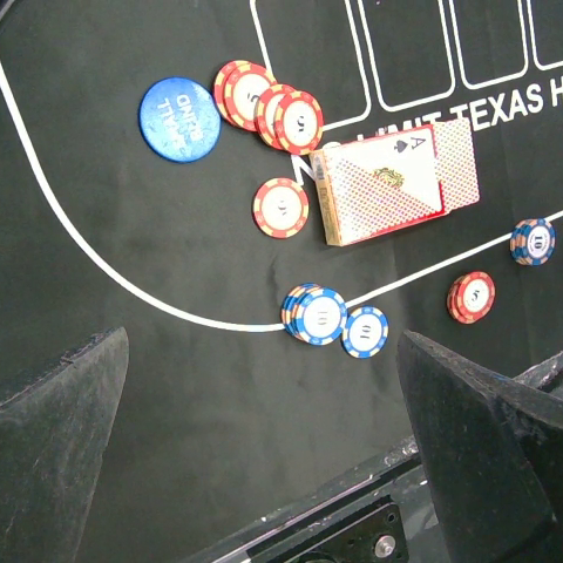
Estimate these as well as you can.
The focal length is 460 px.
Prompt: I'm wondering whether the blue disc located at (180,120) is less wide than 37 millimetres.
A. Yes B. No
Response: B

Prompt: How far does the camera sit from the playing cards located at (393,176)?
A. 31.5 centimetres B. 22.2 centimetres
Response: A

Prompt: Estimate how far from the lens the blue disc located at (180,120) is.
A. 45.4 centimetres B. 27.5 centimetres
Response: B

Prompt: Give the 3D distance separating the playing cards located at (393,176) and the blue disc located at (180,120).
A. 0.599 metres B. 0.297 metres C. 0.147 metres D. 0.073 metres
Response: C

